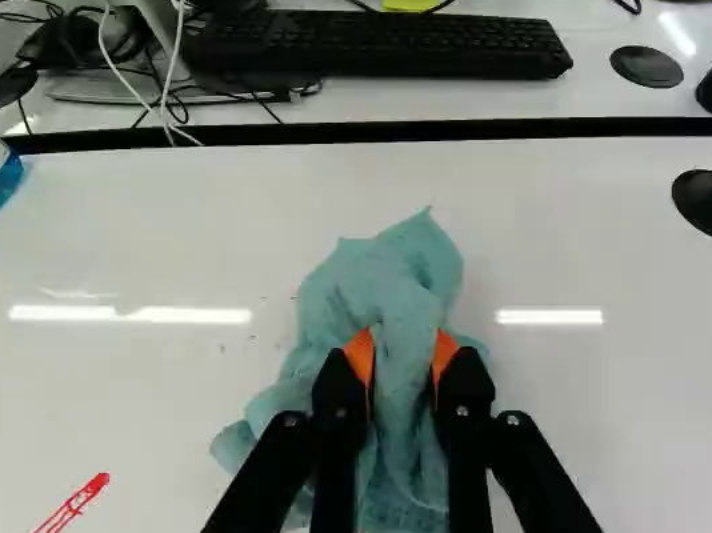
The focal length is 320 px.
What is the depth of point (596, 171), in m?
0.317
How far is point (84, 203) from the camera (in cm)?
29.7
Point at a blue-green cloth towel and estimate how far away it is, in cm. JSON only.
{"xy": [391, 284], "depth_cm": 17.4}
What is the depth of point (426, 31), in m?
0.377
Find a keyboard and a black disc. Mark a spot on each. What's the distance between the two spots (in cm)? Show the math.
Keyboard: pixel (311, 41), depth ≈ 35.7 cm
Black disc: pixel (646, 65), depth ≈ 38.6 cm
Offset across the image ≈ 40.6 cm
Depth offset = 38.6 − 35.7 = 2.9 cm
Straight-line distance = √(offset across the image² + depth offset²) = √(40.6² + 2.9²) = 40.7 cm
